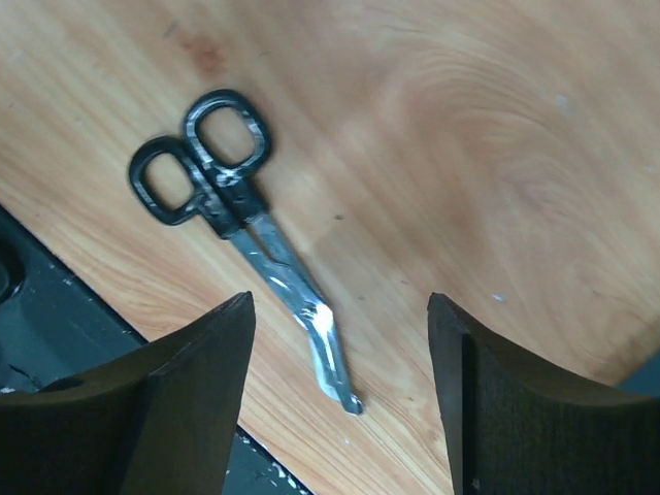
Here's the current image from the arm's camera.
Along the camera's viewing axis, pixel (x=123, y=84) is 17.1 cm out.
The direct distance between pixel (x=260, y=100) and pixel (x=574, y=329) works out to 15.2 cm.
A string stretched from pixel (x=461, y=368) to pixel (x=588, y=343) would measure 10.7 cm.
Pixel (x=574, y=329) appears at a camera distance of 17.2 cm.
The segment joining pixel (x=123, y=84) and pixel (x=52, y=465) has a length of 15.1 cm.
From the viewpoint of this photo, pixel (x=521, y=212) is 16.0 cm away.
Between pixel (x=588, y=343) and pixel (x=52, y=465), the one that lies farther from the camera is pixel (x=588, y=343).
